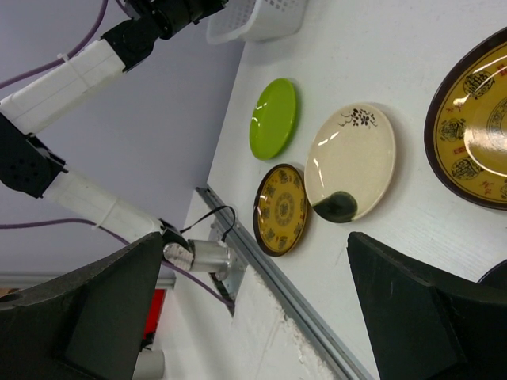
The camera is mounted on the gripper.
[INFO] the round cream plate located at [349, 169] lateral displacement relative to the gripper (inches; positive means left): -4.8
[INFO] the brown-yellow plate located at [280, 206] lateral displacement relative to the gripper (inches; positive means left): -1.7
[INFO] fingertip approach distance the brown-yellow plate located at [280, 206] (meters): 0.245
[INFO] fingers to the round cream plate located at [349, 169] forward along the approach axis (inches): 8.0
